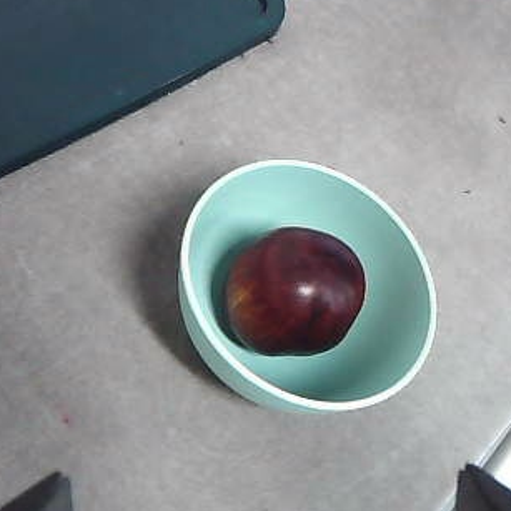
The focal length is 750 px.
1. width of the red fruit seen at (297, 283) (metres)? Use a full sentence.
For the red fruit seen at (297, 283), the width is 0.061 m.
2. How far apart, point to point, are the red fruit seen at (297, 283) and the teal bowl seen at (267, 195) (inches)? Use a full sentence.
The vector from the red fruit seen at (297, 283) to the teal bowl seen at (267, 195) has a length of 2.6 in.
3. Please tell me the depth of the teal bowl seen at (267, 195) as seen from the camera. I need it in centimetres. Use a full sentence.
The estimated depth of the teal bowl seen at (267, 195) from the camera is 36.8 cm.
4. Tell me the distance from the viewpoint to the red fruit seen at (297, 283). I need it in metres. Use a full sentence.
Along the camera's viewing axis, the red fruit seen at (297, 283) is 0.323 m out.
